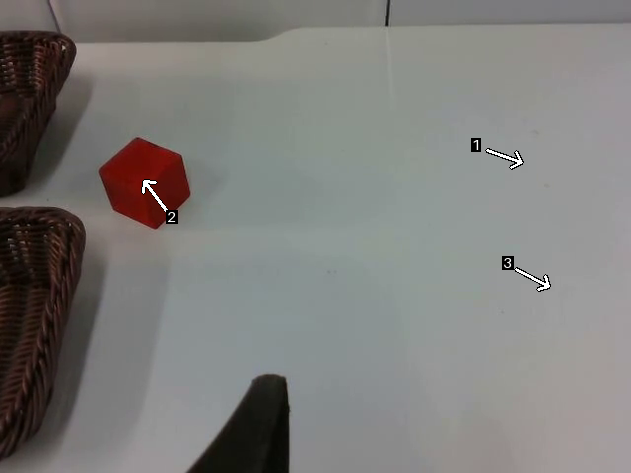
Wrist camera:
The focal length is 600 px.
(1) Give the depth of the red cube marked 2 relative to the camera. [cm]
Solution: 49.4cm.
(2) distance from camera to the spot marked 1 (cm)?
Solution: 56.8cm.
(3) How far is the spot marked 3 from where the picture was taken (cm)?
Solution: 47.4cm.
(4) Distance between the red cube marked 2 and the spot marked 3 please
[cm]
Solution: 33.4cm.
